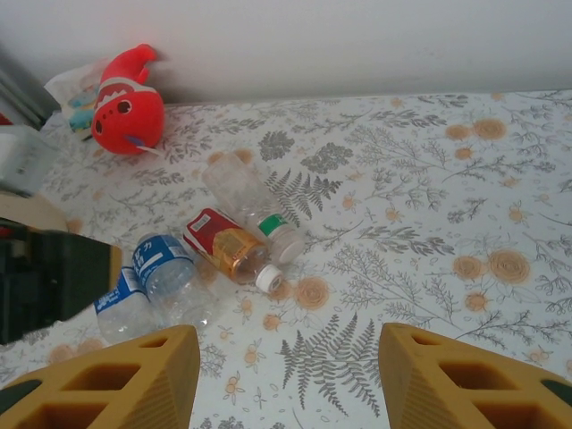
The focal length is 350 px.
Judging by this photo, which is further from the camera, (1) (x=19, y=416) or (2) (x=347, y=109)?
(2) (x=347, y=109)

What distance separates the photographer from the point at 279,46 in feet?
1.902

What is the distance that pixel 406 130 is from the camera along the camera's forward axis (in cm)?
50.9

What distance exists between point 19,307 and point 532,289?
43.9 centimetres

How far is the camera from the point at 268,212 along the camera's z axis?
434 millimetres

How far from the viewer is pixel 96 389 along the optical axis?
0.233ft

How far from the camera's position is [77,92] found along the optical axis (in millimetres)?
649

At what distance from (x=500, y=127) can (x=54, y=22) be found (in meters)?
0.765

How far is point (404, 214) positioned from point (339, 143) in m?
0.152

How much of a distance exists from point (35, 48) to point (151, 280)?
0.606m

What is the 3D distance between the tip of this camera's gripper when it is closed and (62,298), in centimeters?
20.3

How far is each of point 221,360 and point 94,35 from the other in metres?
0.616

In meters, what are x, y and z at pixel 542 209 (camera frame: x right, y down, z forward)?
(0.294, -0.005, 0.401)

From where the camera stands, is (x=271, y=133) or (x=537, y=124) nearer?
(x=537, y=124)

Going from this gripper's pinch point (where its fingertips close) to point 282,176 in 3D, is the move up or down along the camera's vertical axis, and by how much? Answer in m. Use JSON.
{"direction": "up", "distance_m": 0.088}

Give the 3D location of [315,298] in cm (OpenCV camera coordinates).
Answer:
(3.3, 9.8, 40.8)

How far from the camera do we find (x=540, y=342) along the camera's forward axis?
1.093ft

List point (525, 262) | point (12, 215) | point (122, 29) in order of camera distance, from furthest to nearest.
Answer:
point (122, 29)
point (12, 215)
point (525, 262)

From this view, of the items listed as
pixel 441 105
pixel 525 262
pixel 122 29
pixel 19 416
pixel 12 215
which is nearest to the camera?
pixel 19 416

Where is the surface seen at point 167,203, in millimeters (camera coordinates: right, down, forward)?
(-184, -16, 542)

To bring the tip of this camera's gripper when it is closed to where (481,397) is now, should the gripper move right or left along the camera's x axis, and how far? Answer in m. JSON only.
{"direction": "right", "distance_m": 0.032}

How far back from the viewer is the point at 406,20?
504mm

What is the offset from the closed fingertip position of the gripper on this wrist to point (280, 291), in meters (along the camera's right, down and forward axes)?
(-0.009, 0.059, 0.329)

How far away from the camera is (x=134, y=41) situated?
24.93 inches

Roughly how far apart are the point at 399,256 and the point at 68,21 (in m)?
0.689

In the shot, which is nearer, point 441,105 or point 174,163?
point 441,105

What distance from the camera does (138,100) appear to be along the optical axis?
55.7cm
